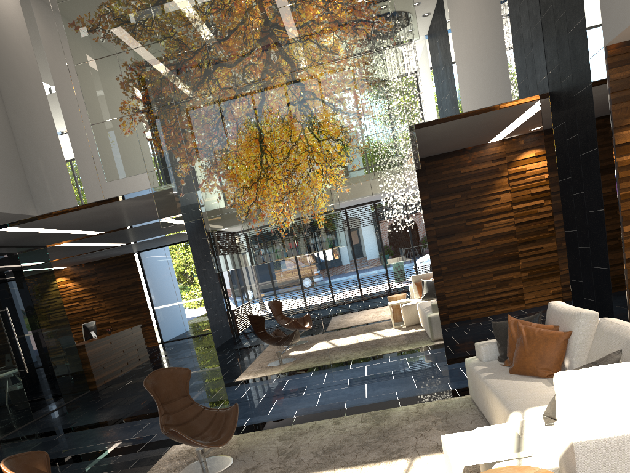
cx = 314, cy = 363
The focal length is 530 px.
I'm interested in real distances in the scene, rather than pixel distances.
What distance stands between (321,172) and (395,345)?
2276 mm

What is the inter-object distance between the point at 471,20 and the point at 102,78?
3902mm

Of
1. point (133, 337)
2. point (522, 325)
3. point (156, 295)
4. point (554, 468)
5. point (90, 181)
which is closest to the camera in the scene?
point (554, 468)

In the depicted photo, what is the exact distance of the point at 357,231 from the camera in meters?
6.26

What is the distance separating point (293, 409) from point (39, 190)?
412 cm

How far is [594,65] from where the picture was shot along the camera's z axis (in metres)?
4.66

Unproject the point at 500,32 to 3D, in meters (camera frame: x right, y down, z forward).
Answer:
(1.98, -3.54, 5.68)

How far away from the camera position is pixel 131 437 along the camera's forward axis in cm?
630

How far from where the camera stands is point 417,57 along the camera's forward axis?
5803 mm

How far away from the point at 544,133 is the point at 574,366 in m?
3.63

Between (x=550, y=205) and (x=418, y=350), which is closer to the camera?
(x=418, y=350)

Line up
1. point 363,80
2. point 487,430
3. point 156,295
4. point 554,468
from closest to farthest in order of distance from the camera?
point 554,468
point 487,430
point 363,80
point 156,295

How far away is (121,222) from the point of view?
877 cm

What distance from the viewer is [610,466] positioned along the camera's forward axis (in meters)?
2.19

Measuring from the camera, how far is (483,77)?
19.0 feet

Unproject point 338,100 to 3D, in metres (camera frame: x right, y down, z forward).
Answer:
(0.22, -2.55, 5.12)

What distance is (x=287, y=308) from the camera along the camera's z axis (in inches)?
257

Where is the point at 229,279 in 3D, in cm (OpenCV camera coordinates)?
(-105, -104, 653)

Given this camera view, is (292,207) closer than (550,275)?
Yes

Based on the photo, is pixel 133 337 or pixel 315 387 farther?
pixel 133 337

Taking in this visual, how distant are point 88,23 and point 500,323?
4867 millimetres

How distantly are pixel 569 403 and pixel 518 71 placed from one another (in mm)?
4843

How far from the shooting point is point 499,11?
5633 mm
